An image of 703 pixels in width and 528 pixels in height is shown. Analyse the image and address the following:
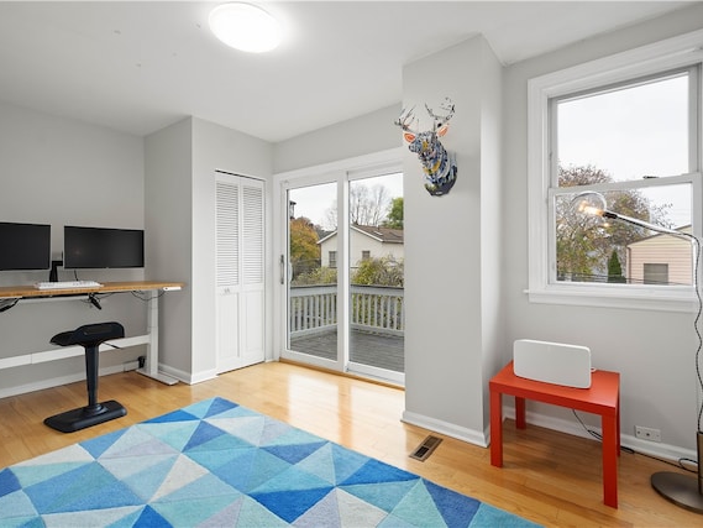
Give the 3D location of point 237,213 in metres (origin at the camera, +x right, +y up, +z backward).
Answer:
(-1.26, 0.56, -4.11)

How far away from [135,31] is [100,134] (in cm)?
199

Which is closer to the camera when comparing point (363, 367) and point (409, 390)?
point (409, 390)

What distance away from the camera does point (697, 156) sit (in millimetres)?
2114

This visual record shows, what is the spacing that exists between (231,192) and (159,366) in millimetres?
2004

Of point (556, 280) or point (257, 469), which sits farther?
point (556, 280)

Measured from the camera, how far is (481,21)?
7.23 feet

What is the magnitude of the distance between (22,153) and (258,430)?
10.7 ft

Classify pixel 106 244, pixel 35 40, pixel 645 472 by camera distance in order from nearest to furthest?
pixel 645 472 < pixel 35 40 < pixel 106 244

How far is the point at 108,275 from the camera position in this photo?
3.88 metres

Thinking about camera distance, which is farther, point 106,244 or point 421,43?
point 106,244

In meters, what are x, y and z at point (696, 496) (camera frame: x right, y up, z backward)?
(1.69, -1.13, -1.77)

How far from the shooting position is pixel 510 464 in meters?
2.14

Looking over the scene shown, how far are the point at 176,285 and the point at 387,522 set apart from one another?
279cm

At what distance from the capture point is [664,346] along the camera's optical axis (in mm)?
2166

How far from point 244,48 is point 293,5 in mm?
486

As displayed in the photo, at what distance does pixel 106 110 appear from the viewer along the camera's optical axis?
11.4ft

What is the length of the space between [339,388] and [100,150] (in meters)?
3.43

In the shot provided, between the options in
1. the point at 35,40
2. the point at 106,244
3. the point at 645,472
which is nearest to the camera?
the point at 645,472

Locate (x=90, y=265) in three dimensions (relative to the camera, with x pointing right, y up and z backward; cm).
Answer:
(-242, -1, -347)

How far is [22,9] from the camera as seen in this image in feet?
6.95

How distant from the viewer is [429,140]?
2.35 meters

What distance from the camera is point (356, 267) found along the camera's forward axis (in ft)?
12.5
